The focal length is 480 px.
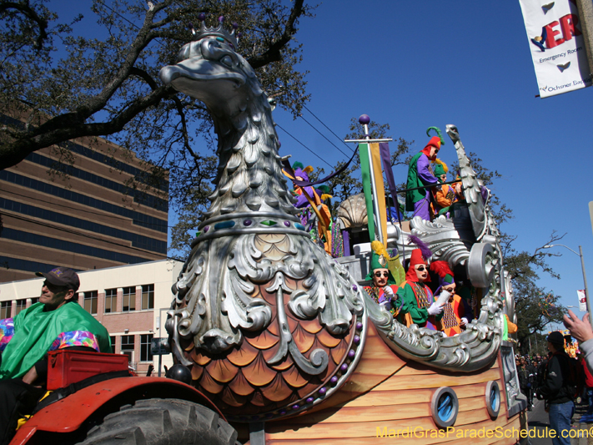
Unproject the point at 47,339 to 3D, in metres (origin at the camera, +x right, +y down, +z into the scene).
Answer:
(-1.28, 0.60, 2.48)

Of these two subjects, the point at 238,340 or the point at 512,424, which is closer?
the point at 238,340

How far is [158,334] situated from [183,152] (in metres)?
17.3

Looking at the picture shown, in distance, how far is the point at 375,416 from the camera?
3.29 meters

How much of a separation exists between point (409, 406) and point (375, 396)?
0.32 metres

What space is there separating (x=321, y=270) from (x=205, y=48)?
5.52 feet

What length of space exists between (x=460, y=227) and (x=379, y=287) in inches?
62.7

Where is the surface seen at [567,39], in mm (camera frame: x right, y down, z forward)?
(2628, -1770, 4568)

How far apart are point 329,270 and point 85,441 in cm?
186

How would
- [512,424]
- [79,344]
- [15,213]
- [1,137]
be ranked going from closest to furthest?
[79,344] < [512,424] < [1,137] < [15,213]

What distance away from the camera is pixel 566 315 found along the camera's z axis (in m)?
2.35

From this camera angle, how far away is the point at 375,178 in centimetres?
544

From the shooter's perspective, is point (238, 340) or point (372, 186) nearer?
point (238, 340)

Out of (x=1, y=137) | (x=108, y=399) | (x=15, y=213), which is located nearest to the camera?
(x=108, y=399)

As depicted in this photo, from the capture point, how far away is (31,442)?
182cm

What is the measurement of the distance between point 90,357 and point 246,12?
8.67m

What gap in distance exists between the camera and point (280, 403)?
9.85ft

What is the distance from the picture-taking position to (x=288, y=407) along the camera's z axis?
3.04 metres

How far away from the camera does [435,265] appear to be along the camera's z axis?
217 inches

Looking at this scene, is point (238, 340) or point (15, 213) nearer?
point (238, 340)

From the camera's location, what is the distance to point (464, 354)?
12.9 feet

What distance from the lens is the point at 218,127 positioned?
141 inches

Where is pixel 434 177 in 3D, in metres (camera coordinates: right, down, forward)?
(1.94, -0.63, 6.66)
